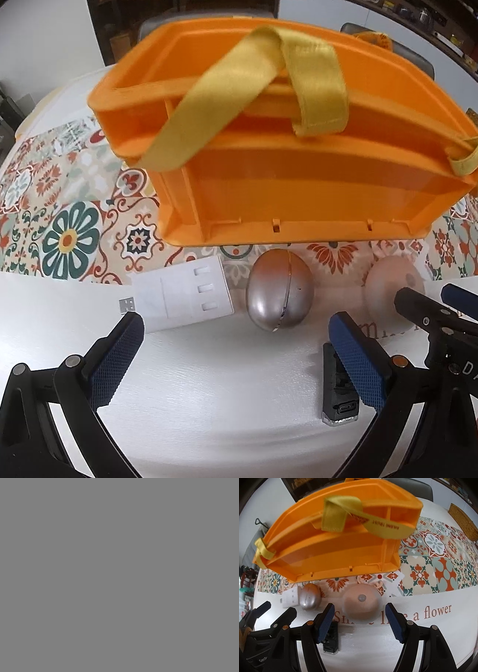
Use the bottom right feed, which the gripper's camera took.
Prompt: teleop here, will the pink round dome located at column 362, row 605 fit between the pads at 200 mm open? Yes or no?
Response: Yes

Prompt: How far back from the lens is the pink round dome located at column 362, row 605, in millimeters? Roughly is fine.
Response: Close to 140 mm.

